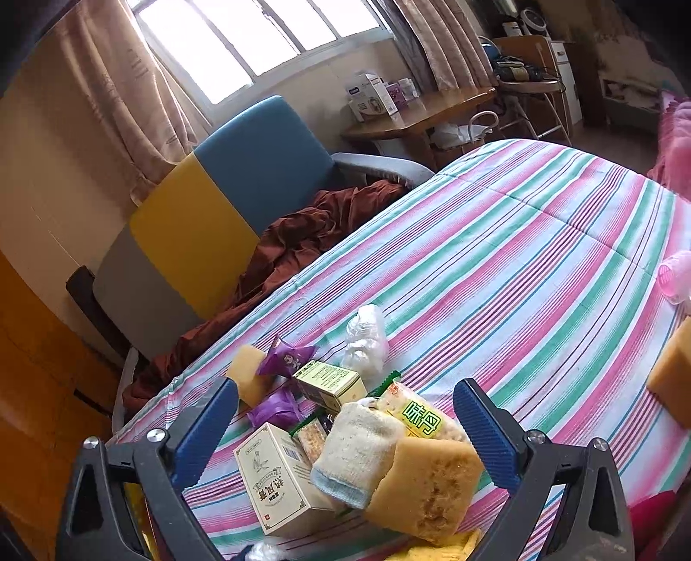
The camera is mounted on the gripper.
**Quick one: the spot at <406, 335> or the spot at <538, 304>, which is farther out from the camera?**
the spot at <406, 335>

**What depth would a depth sensor at the camera report for the spot at <302, 200> in inches?**
around 34.0 in

**distance from camera to the spot at <136, 231> in inches?**
around 29.3 in

**Give the depth of the spot at <162, 244> relative to the camera. (in inches)**
around 30.8 in

